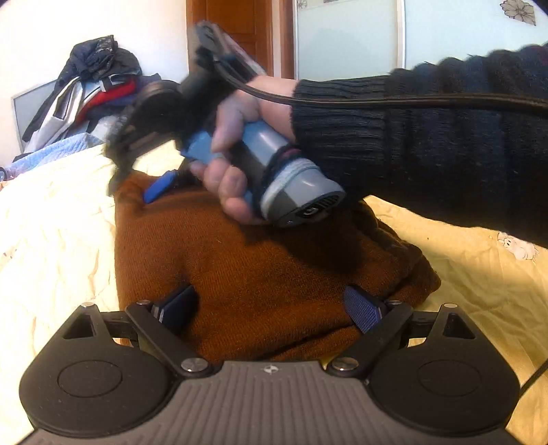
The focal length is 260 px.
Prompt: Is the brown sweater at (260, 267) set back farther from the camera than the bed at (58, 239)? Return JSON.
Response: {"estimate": false}

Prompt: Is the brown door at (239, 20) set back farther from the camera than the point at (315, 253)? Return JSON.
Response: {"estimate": true}

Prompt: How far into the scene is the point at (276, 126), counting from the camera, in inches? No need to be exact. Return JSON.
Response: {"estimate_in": 6}

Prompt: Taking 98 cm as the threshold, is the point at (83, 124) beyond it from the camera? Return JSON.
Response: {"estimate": true}

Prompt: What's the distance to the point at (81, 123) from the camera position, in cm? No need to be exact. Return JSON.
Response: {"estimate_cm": 131}

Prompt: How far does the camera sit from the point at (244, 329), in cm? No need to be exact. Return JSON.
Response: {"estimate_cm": 13}

